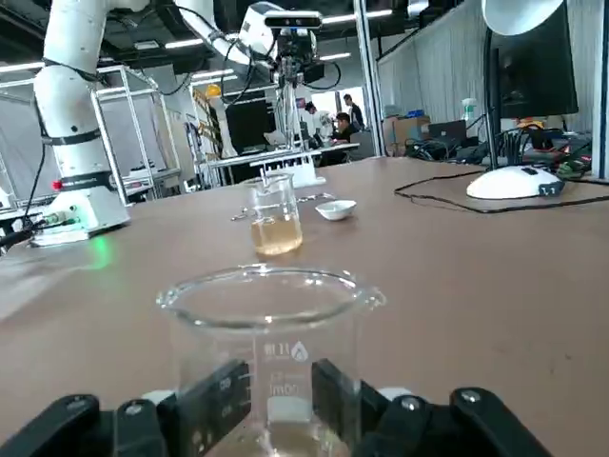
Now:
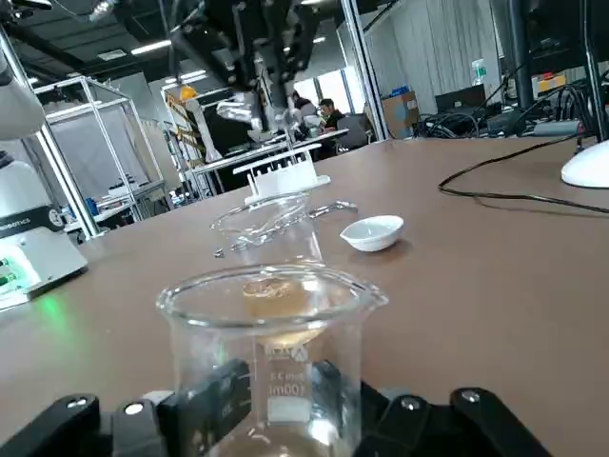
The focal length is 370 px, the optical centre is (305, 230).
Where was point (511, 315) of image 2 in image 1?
[387, 245]
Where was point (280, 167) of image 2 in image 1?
[287, 166]
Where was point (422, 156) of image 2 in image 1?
[400, 171]
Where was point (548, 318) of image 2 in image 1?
[402, 246]
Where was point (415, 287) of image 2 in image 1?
[349, 236]
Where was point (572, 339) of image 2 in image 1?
[405, 252]
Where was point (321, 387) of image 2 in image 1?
moved
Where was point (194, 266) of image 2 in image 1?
[215, 224]
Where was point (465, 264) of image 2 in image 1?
[381, 228]
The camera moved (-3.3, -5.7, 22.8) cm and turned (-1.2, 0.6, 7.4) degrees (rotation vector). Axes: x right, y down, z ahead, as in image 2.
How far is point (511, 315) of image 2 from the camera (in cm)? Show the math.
Same point in image 1: (387, 245)
Lens distortion: small
Without the rotation = (387, 245) rotated by (1.2, -0.6, -7.4) degrees = (384, 227)
Parallax in x = 384 - 511 = -127 px
Pixels from centre = 384 - 305 = 79 px
Depth = (focal length · move right - pixels from centre · move ahead) / parallax = (370 · (-3.3) - 79 · 22.8) / (-127) = (-1221 - 1801.2) / (-127) = -3022.2 / (-127) = 23.8 cm
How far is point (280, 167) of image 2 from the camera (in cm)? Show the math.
Same point in image 1: (287, 166)
Lens distortion: small
Without the rotation = (287, 166) rotated by (1.2, -0.6, -7.4) degrees = (274, 161)
Parallax in x = 274 - 280 = -6 px, too small to triangulate
Depth ≈ 94.3 cm
